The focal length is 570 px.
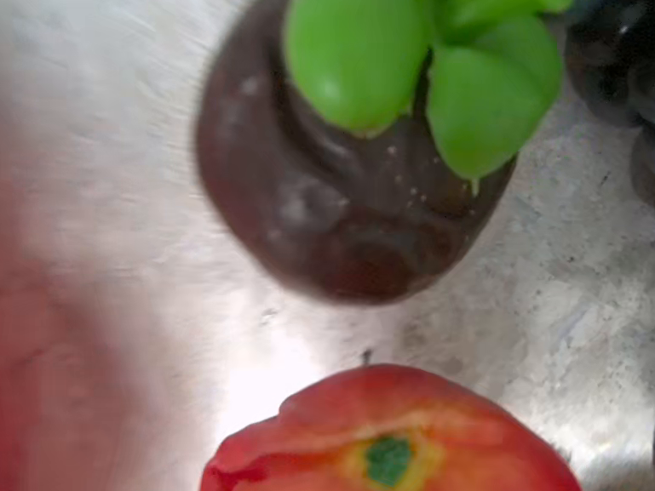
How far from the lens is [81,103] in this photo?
146 mm

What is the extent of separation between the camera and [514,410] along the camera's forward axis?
150 mm

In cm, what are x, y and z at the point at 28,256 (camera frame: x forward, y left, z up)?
(15.4, 7.4, -0.3)

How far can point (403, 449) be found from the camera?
7.8 cm

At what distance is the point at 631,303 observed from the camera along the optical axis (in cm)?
14.1

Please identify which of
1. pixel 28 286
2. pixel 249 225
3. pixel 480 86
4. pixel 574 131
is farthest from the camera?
pixel 28 286

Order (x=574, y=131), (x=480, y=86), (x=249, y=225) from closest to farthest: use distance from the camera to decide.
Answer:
(x=480, y=86)
(x=249, y=225)
(x=574, y=131)

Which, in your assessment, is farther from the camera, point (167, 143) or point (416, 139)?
point (167, 143)

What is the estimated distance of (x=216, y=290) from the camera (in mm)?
152

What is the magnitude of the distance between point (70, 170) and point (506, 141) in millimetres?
111

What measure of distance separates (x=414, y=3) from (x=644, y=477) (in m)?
0.139

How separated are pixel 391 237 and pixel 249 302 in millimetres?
69

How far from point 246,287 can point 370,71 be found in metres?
0.084

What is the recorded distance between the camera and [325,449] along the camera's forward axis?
81mm

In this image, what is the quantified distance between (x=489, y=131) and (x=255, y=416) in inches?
4.16

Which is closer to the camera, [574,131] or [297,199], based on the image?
[297,199]

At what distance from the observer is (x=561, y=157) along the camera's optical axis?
0.136m

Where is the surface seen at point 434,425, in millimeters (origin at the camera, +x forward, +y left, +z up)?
(81, -16, -24)

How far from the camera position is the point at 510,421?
0.266 ft

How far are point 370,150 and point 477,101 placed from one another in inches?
0.64

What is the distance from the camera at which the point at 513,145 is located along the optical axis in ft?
0.273

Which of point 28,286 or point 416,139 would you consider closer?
point 416,139

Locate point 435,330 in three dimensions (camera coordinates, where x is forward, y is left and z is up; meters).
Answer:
(0.148, -0.029, -0.021)
